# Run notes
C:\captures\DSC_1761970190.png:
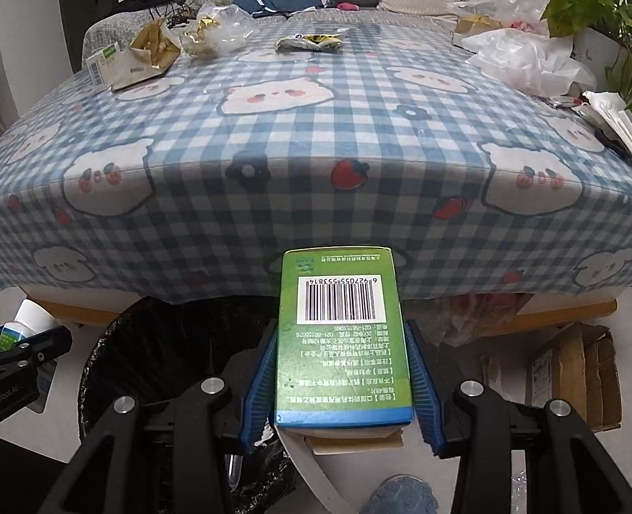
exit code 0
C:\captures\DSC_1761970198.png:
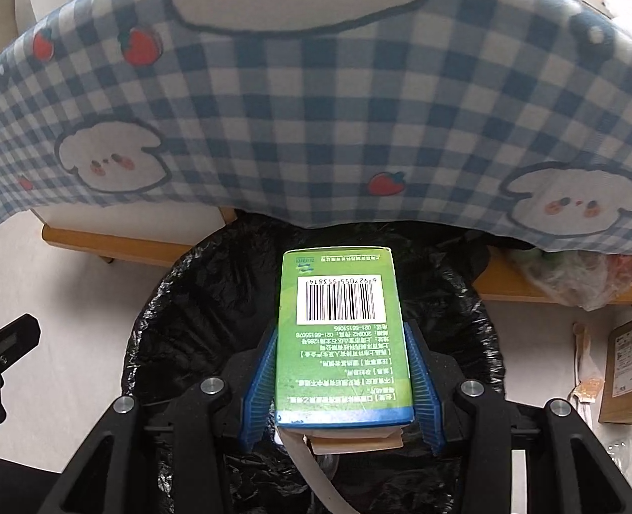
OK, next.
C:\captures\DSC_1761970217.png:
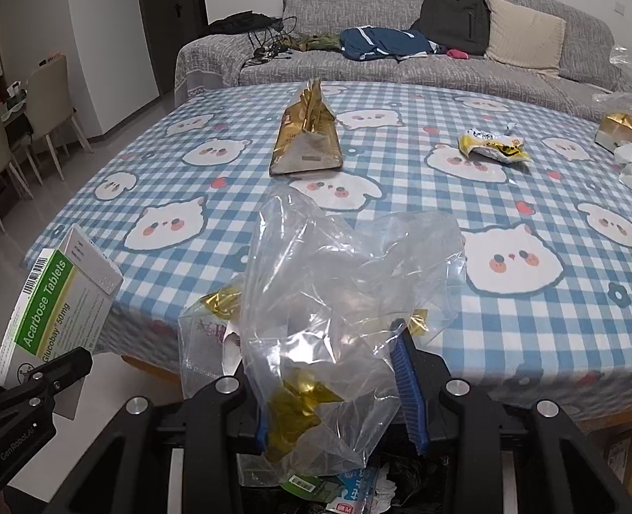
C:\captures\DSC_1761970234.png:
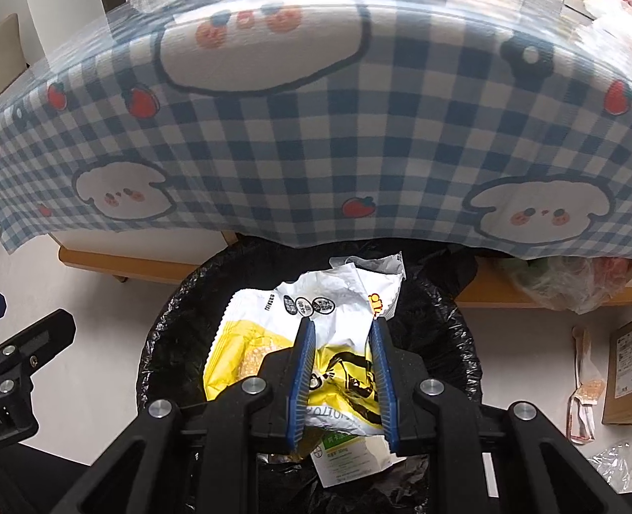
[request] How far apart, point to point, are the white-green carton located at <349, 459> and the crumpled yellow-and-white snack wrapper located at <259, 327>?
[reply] ~233 millimeters
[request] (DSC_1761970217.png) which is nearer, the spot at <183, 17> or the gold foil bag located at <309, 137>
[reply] the gold foil bag located at <309, 137>
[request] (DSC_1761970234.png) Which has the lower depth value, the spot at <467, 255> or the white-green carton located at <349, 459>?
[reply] the white-green carton located at <349, 459>
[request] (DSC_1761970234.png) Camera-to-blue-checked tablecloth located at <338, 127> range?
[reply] ~150 millimeters
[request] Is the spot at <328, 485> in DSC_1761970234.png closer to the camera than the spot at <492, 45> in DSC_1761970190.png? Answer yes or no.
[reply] yes
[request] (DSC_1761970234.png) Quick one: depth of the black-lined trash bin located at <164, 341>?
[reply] ~245 millimeters
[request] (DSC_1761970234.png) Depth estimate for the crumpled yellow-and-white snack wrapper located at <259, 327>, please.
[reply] ~129 millimeters
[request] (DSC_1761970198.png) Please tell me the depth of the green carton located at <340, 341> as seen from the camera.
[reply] ~104 millimeters
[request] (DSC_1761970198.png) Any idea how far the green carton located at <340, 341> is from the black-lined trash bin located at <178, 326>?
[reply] ~191 millimeters
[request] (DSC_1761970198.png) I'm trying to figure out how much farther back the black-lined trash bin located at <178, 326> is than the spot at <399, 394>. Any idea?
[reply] ~151 millimeters
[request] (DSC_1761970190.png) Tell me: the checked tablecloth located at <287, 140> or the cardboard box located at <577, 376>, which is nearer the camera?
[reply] the checked tablecloth
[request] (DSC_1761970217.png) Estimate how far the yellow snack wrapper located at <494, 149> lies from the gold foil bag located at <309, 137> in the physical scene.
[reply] ~227 millimeters
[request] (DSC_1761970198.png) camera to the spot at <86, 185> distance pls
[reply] ~210 millimeters
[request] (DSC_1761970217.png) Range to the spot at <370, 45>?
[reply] ~1019 millimeters
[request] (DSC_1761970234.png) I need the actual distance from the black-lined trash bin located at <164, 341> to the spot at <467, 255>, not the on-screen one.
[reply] ~333 millimeters
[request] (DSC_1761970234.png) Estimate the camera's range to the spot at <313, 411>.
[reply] ~104 millimeters
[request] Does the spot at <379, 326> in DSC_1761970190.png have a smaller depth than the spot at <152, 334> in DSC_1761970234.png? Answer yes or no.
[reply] yes
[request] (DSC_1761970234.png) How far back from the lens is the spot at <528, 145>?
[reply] ~133 millimeters
